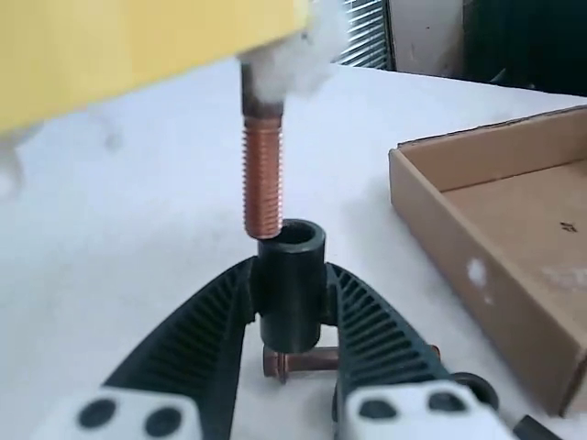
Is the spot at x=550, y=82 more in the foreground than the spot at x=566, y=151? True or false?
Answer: False.
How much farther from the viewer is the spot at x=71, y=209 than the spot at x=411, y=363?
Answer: 230 millimeters.
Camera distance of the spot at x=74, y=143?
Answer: 421 millimeters.
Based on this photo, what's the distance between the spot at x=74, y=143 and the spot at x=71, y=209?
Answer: 138 millimeters.
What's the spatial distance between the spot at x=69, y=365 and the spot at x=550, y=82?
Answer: 609 millimeters.
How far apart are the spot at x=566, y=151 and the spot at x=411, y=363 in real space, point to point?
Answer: 252 millimeters.
